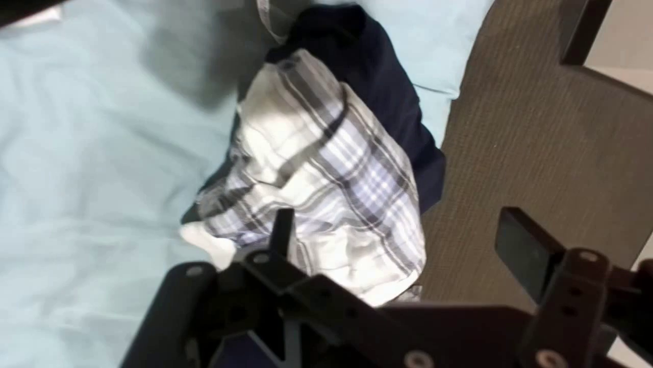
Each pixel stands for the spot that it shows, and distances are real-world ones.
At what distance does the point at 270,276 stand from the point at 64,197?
331mm

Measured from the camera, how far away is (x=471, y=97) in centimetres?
132.2

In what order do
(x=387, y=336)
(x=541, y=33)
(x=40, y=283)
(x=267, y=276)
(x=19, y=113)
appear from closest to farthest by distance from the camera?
1. (x=387, y=336)
2. (x=267, y=276)
3. (x=19, y=113)
4. (x=40, y=283)
5. (x=541, y=33)

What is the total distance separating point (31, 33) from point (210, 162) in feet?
0.57

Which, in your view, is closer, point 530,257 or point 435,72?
point 530,257

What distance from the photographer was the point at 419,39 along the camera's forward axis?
412 mm

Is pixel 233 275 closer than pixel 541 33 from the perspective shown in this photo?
Yes

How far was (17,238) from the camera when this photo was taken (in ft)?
1.13

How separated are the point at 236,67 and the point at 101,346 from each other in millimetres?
338

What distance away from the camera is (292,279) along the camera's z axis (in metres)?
0.10

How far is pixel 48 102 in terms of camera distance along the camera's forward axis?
31.6 centimetres

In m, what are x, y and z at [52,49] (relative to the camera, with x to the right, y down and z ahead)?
(-0.223, -0.110, 0.304)

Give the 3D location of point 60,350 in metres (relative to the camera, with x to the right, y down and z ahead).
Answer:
(-0.285, 0.175, 0.399)

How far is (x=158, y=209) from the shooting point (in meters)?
0.38

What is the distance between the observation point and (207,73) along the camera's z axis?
1.154 feet

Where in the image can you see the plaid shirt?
(336, 179)

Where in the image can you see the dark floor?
(535, 153)

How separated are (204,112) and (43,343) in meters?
0.29

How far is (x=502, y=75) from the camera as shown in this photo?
1.33 meters
